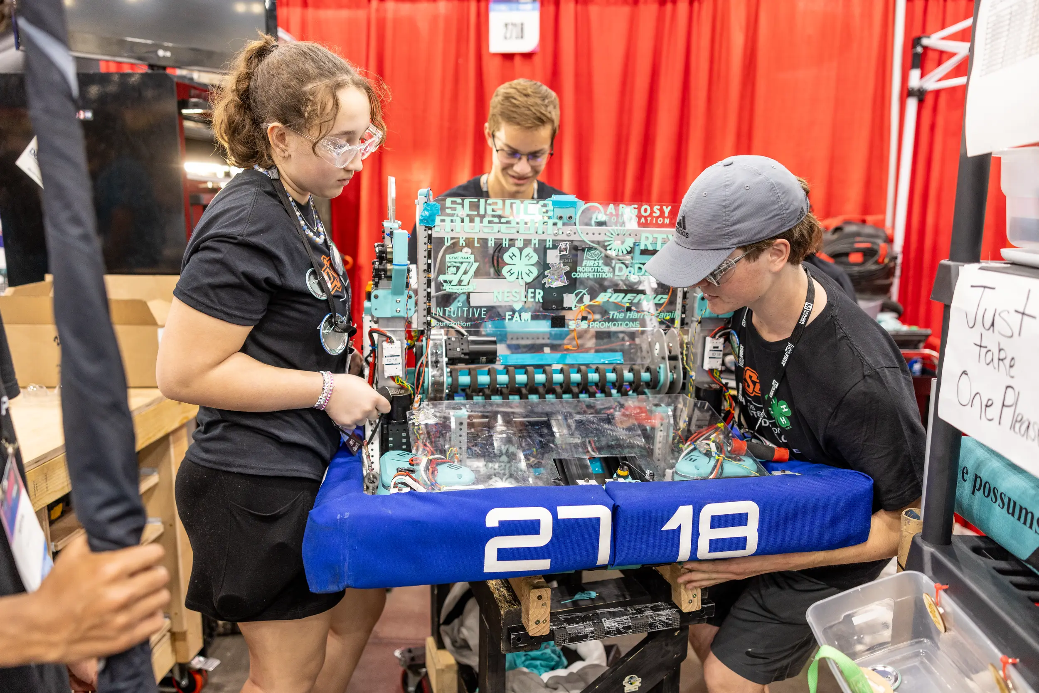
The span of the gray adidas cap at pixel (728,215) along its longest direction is 0.3m.
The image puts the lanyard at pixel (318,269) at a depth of 1.3m.
